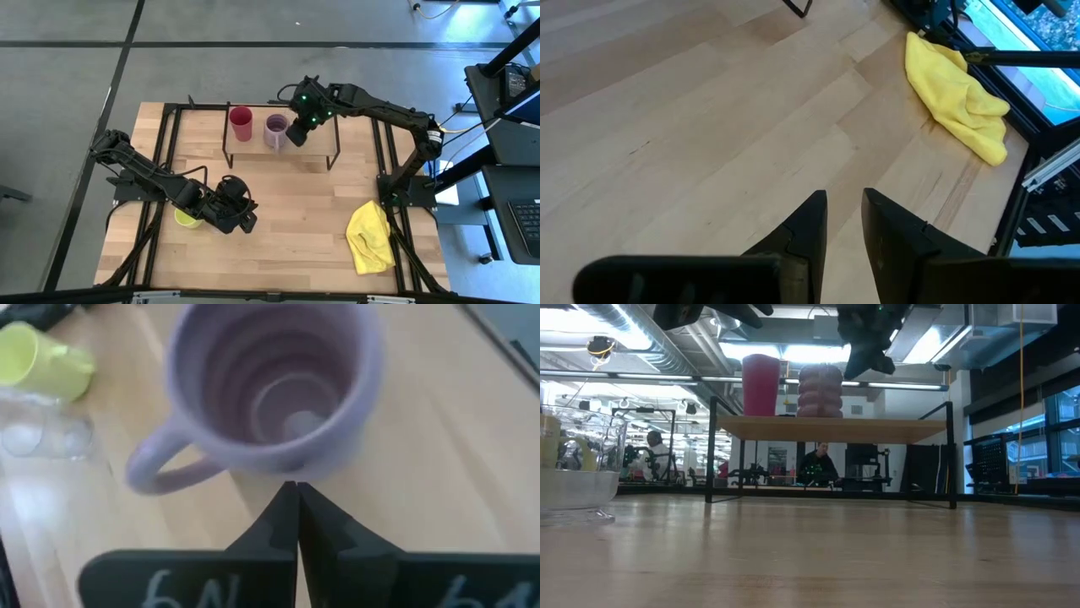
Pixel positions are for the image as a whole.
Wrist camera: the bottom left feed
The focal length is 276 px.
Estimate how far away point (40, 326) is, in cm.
47.2
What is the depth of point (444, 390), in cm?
31.5
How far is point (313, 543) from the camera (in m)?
0.079
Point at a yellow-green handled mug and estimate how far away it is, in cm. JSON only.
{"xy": [38, 358], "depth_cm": 35.7}
